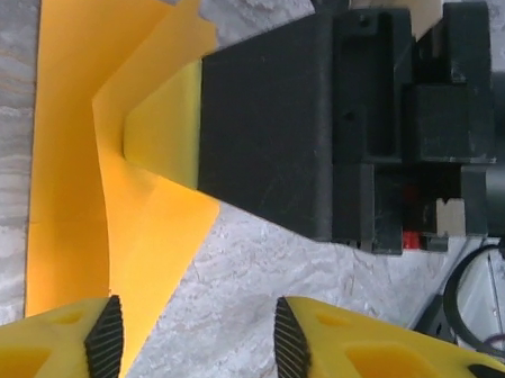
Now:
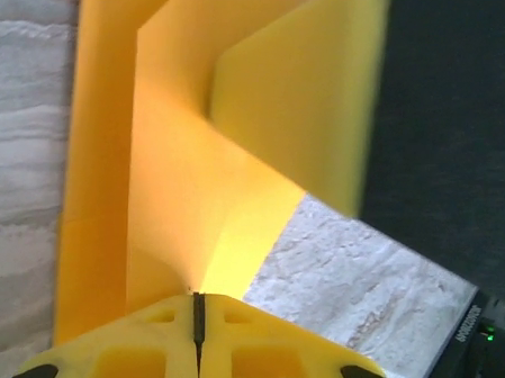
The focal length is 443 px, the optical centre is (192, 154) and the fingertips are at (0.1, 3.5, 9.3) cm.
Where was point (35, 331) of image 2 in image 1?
[14, 296]
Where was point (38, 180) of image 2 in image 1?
[14, 199]
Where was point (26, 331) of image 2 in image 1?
[8, 296]
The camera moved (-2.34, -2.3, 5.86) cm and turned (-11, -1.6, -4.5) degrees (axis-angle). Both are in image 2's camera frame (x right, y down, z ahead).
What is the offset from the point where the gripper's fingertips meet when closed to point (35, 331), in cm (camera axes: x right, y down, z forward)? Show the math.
Match in image 1: (14, 296)
Lens distortion: small
Corrected for the turn = (14, 296) rotated by (11, 1.6, 4.5) degrees = (28, 193)
Parallax in y = 193 - 331 = -138 px
Pixels from centre = 193 - 154 = 39 px
Depth = (focal length · move down - pixels from centre · move ahead) / parallax = (443 · (-2.3) - 39 · 5.86) / (-138) = (-1018.9 - 228.54) / (-138) = -1247.44 / (-138) = 9.0 cm
Right of the camera = (x - centre x) · depth / focal length = (35 - 192) · 9.0 / 443 = -3.2 cm
Down from the camera = (y - centre y) · depth / focal length = (331 - 154) · 9.0 / 443 = 3.6 cm
From the fingertips = (right, down, depth) - fingertips = (-3.2, 3.6, 9.0) - (0.1, 3.5, 9.3) = (-3.3, 0.1, -0.3) cm
If I closed now, would that point be between the fingertips? maybe
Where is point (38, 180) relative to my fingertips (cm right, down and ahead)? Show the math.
Match in image 1: (14, 199)
Lens distortion: small
Corrected for the turn = (14, 199) rotated by (11, 1.6, 4.5) degrees = (28, 100)
Parallax in y = 100 - 180 = -80 px
Pixels from centre = 100 - 154 = -54 px
Depth = (focal length · move down - pixels from centre · move ahead) / parallax = (443 · (-2.3) - (-54) · 5.86) / (-80) = (-1018.9 - (-316.44)) / (-80) = -702.46 / (-80) = 8.8 cm
Right of the camera = (x - centre x) · depth / focal length = (38 - 192) · 8.8 / 443 = -3.1 cm
Down from the camera = (y - centre y) · depth / focal length = (180 - 154) · 8.8 / 443 = 0.5 cm
From the fingertips = (right, down, depth) - fingertips = (-3.1, 0.5, 8.8) - (0.1, 3.5, 9.3) = (-3.2, -3.0, -0.5) cm
If I closed now, would that point be between the fingertips? no
